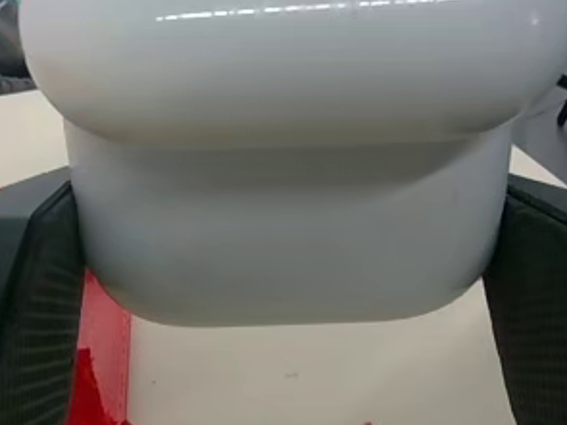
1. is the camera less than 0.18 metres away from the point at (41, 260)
yes
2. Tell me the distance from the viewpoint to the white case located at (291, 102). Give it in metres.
about 0.071 metres
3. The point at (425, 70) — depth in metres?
about 0.070 metres
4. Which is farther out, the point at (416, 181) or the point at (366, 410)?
the point at (366, 410)
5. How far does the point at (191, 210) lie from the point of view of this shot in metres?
about 0.082 metres
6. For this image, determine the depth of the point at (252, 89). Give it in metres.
about 0.070 metres
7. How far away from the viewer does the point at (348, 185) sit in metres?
about 0.081 metres
